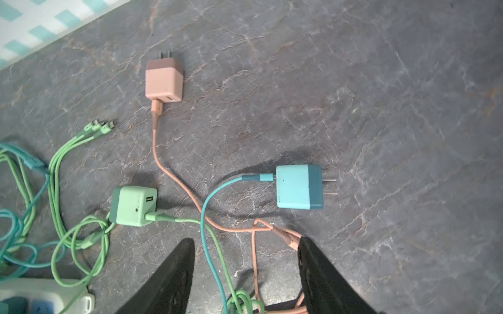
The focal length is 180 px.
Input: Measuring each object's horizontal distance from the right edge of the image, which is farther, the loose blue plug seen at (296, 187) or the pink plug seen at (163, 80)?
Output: The pink plug.
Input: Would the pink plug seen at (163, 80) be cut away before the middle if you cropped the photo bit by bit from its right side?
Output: No.
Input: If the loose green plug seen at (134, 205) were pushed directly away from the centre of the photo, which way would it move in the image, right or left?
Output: Left.
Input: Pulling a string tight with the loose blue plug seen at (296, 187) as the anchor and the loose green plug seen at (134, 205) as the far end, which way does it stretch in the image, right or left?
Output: Left.
